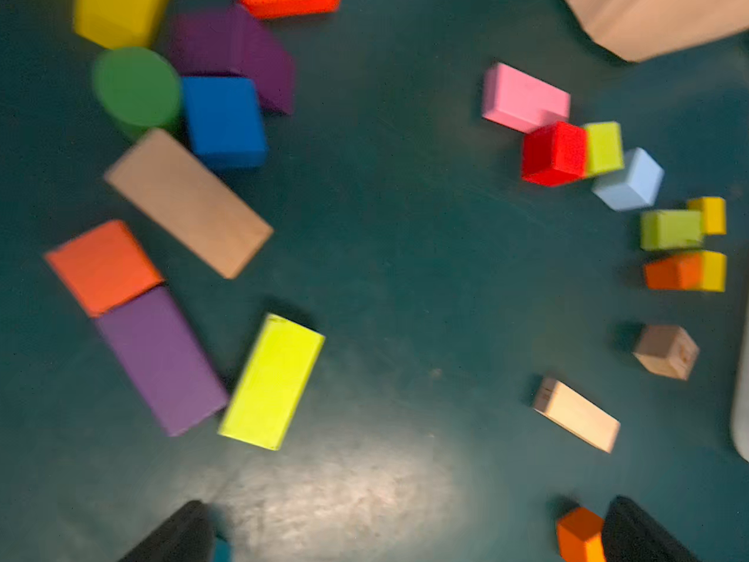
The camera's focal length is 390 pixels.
Placing a thin print of this photo face down on a lightbox and looking down through the paper, which side would the plain wooden block located at (157,173) appear on: left or right?

right

If the camera rolled a half turn around its lens axis, which side of the image would the red-orange block located at (103,266) be on, left or right?

right

Which direction, left or right, do you sweep the plain wooden block located at (157,173) to get it farther from the gripper, as the camera sees it?

left

Is the gripper's horizontal pixel coordinate larger or smaller than the purple brick located at (145,330)'s, when x is measured from the right edge of the camera image?

smaller

